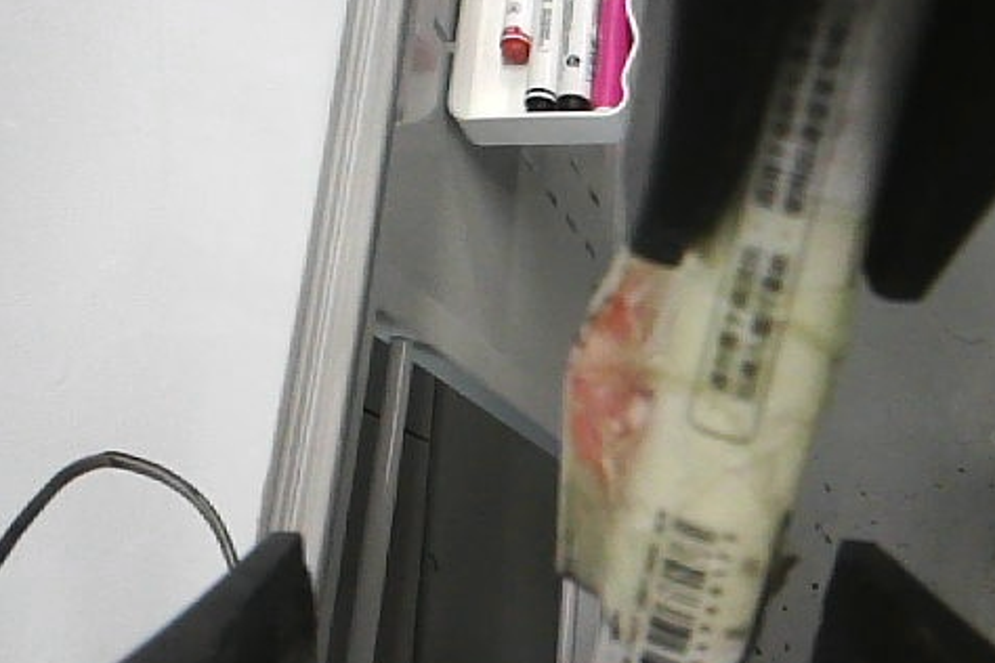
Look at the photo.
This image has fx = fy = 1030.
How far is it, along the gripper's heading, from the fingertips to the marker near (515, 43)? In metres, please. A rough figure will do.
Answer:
about 0.40 m
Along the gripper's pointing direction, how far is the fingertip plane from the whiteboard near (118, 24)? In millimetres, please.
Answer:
about 187 mm
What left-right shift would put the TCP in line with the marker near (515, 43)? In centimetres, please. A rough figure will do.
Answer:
2 cm to the left
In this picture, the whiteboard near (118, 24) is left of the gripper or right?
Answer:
left
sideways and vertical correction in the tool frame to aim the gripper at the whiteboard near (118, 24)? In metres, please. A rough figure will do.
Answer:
0.12 m to the left, then 0.05 m up
